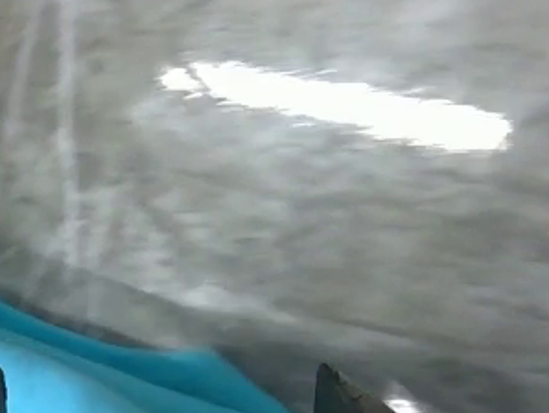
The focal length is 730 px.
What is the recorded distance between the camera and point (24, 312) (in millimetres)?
212

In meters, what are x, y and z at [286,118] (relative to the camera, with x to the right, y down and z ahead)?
(0.002, -0.019, 0.168)

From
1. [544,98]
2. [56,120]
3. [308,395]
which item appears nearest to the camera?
[544,98]

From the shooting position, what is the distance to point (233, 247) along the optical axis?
0.176 metres

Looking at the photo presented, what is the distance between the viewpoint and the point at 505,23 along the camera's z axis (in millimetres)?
146

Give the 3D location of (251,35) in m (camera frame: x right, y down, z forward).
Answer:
(-0.006, -0.038, 0.170)

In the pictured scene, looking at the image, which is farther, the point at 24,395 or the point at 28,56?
the point at 28,56

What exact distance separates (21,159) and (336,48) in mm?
99

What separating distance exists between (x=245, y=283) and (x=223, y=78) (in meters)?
0.049

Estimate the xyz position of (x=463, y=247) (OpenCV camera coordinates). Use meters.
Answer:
(0.038, 0.009, 0.152)

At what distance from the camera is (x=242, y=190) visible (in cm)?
17.4

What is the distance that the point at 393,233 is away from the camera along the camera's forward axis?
15.8 centimetres

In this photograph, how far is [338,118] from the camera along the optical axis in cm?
16.2

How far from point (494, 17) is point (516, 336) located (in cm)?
6.1

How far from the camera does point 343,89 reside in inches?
6.34

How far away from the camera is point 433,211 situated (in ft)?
0.506

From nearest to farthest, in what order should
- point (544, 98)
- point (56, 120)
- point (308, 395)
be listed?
point (544, 98) < point (308, 395) < point (56, 120)

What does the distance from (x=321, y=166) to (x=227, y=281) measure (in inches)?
1.46

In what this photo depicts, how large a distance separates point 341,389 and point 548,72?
2.75 inches

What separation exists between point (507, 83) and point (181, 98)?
74 mm

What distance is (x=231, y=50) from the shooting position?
17.2 cm

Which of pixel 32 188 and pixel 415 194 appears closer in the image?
pixel 415 194

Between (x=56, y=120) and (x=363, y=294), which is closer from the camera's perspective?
(x=363, y=294)
